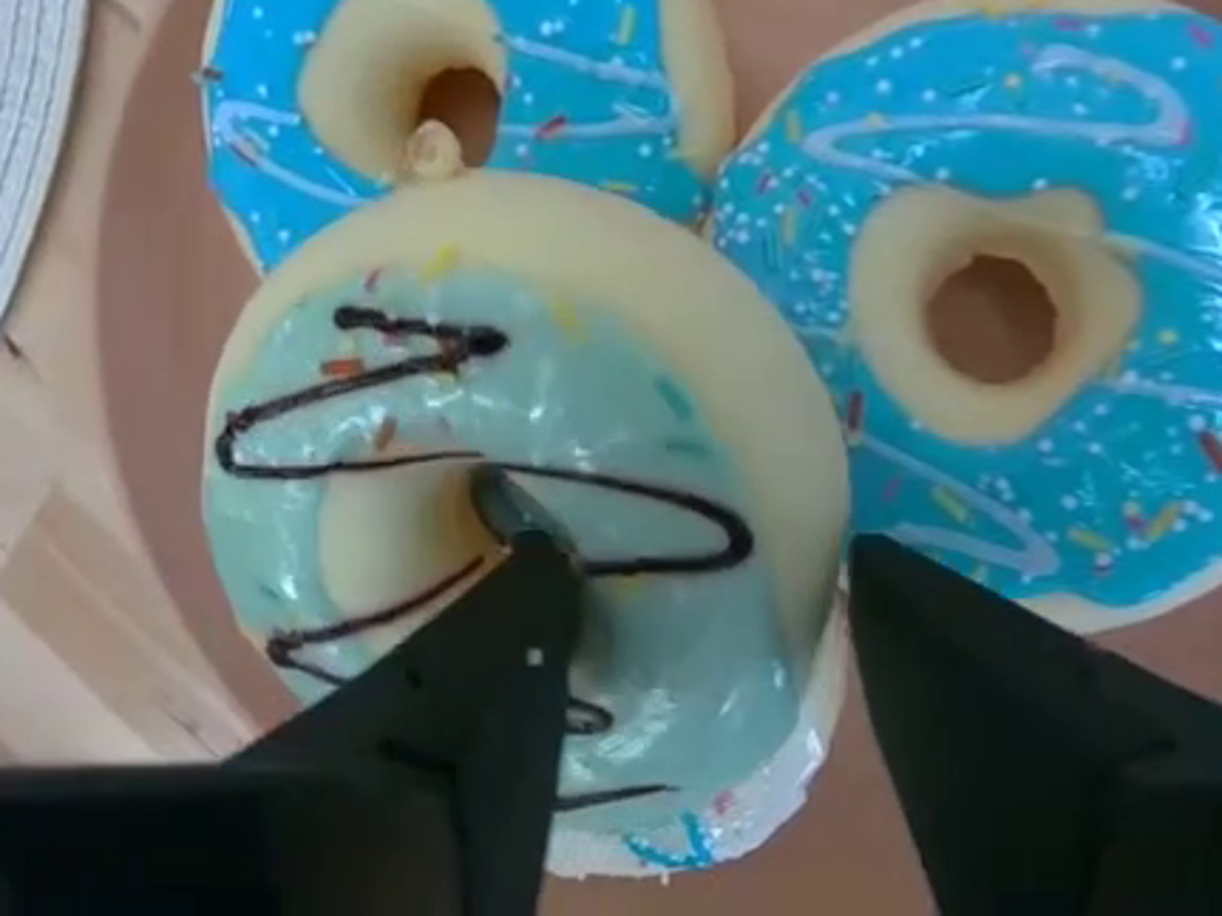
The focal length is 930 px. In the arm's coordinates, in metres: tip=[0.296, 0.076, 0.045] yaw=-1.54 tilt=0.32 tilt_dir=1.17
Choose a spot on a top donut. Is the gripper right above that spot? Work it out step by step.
Top donut: pixel (679, 406)
Where the gripper would land: (713, 567)
Gap right in the picture ≈ -0.001 m
Gap up in the picture ≈ 0.022 m
Picture right, in the arm's axes = (cos(yaw), sin(yaw)) = (cos(-1.54), sin(-1.54)) = (0.031, -1.000)
Picture up, in the arm's axes = (-sin(yaw), cos(yaw)) = (1.000, 0.031)
Move = gap right × picture right + gap up × picture up = -0.001 × (0.031, -1.000) + 0.022 × (1.000, 0.031) = (0.022, 0.002) m
New position = tip + move = (0.296, 0.076) + (0.022, 0.002) = (0.318, 0.078) m
Length of the move = √(0.022² + 0.002²) = 0.022 m
Lined up (within 0.02 m)? 0.022 ≥ 0.02, so no
